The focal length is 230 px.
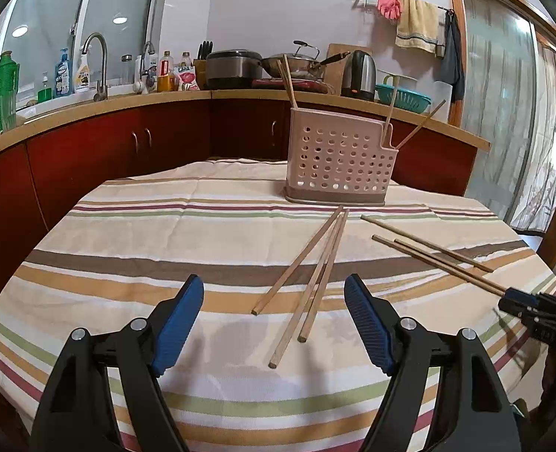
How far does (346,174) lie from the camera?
0.34m

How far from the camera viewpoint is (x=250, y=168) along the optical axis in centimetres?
52.3

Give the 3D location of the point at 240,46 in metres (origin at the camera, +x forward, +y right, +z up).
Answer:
(1.182, -0.252, 1.209)

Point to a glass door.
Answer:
(505, 110)

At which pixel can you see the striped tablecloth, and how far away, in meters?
(126,240), 0.241 meters

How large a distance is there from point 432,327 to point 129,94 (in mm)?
1457

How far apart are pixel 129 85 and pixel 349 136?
1269mm

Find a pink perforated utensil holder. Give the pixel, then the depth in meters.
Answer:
[340, 165], 0.330 meters

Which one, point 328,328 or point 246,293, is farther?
point 246,293

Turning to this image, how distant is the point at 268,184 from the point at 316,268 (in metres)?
0.23

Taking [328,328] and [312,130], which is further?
[312,130]

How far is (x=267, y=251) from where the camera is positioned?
0.830 feet

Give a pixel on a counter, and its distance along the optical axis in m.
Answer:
(162, 98), 0.628 m

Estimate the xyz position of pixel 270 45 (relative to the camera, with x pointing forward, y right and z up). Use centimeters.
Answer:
(110.8, -3.9, 113.7)

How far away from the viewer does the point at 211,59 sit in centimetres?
87.1

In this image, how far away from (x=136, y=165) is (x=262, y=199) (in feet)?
1.79

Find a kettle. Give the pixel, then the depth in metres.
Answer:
(358,74), 0.705 metres

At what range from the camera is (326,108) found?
70.0 cm

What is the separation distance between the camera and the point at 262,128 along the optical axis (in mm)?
844

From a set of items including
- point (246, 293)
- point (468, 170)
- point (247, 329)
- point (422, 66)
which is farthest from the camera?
point (422, 66)

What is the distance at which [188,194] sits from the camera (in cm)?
35.6

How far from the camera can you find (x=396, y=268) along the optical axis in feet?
0.79
